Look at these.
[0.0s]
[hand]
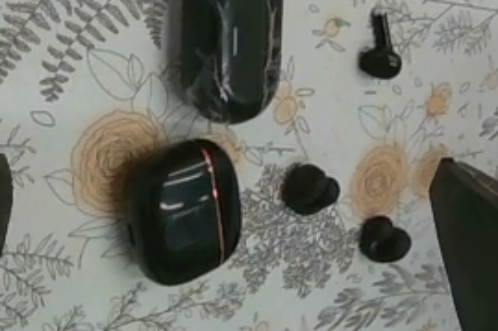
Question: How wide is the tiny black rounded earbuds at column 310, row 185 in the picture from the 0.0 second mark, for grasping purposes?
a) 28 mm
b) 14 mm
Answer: a)

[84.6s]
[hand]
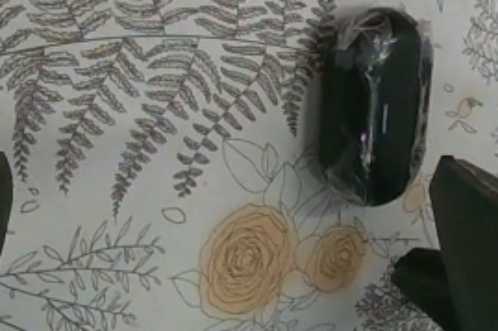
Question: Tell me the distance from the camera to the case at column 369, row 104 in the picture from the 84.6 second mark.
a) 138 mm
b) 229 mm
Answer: b)

